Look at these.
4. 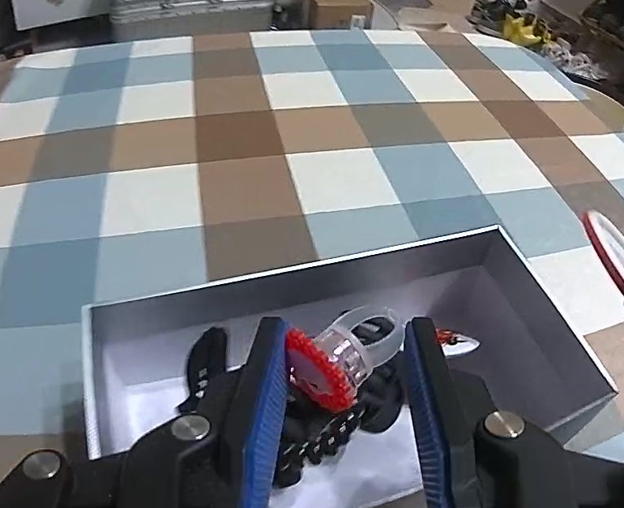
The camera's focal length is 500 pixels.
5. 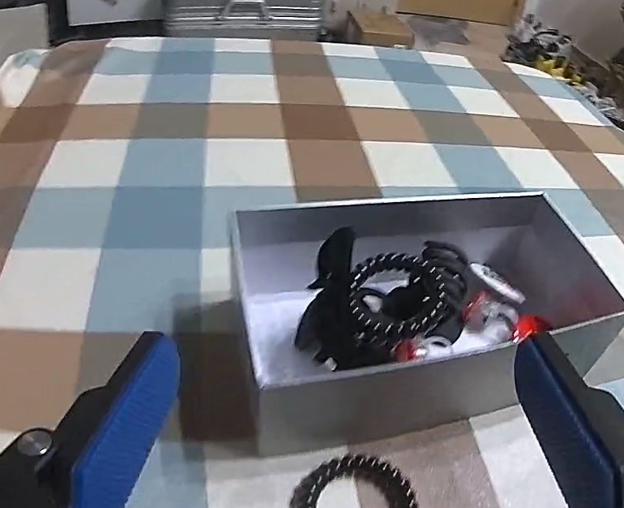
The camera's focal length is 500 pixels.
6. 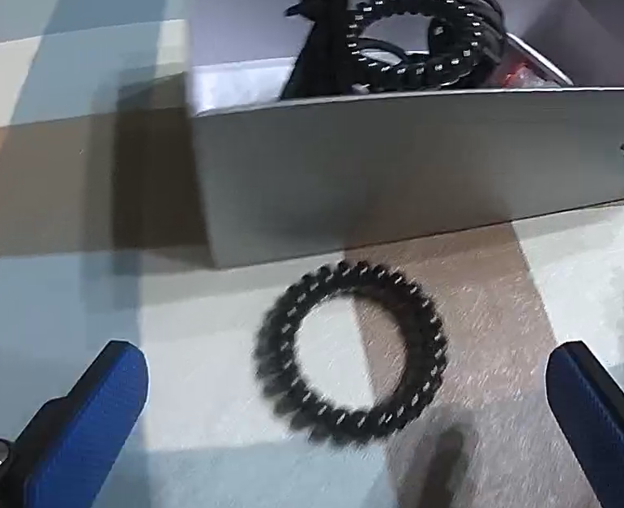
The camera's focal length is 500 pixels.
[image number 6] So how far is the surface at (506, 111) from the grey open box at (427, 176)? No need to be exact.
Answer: About 3 centimetres.
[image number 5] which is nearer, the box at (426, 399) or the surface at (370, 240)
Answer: That's the box at (426, 399).
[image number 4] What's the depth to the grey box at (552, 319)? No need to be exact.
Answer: It's about 19 centimetres away.
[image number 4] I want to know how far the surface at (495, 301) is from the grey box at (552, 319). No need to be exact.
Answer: About 4 centimetres.
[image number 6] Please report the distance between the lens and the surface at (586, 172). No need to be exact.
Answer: Roughly 15 centimetres from the viewpoint.
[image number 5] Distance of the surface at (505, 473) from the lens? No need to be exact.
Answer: Maybe 21 centimetres.
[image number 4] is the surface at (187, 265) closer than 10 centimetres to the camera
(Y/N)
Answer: N
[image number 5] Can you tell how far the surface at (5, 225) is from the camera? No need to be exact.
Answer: It's 29 centimetres away.
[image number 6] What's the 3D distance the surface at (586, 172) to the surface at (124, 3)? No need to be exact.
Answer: Approximately 23 centimetres.
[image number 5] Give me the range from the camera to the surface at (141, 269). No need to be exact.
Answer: I'd say 28 centimetres.
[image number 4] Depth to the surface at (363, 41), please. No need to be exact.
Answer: Looks like 50 centimetres.
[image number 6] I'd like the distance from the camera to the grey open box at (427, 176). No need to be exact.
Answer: I'd estimate 13 centimetres.
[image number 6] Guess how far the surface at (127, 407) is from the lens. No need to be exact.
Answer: Somewhere near 10 centimetres.
